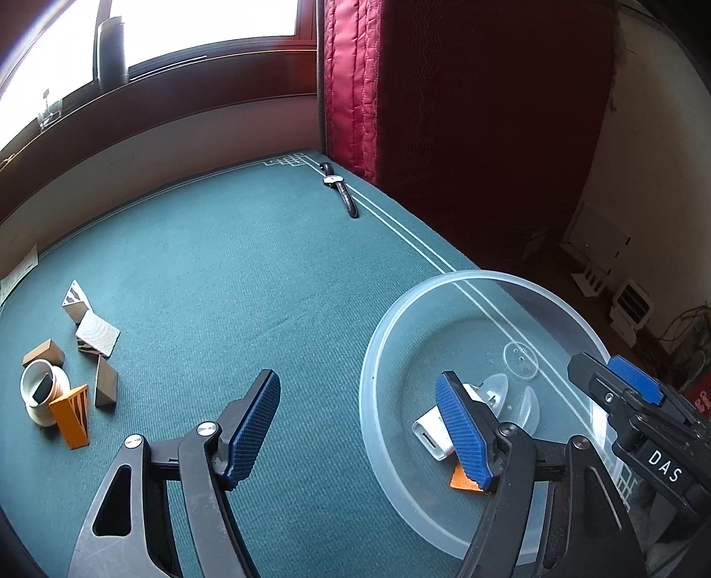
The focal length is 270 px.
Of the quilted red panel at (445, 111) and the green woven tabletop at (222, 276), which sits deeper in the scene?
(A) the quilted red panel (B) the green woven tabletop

A

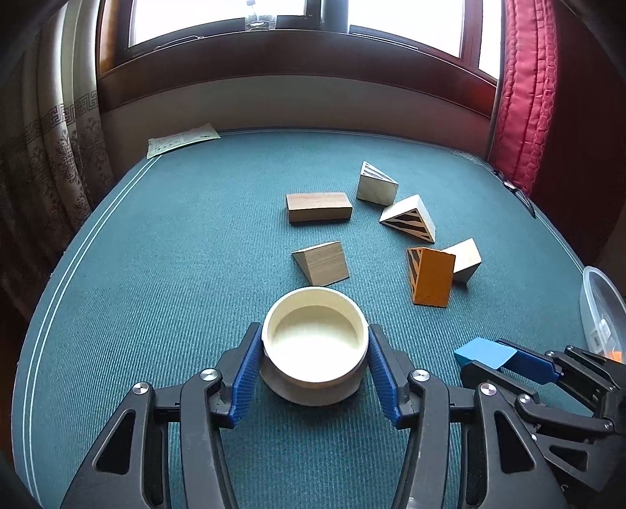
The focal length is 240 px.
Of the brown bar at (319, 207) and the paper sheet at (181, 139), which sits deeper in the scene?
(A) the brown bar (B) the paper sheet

B

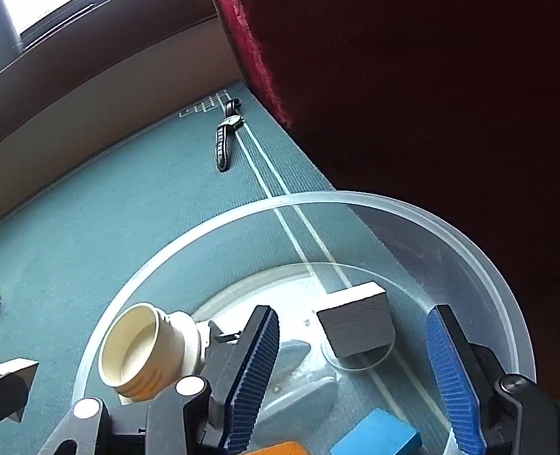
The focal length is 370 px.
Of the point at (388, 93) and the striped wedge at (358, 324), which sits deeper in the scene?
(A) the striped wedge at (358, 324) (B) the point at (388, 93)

B

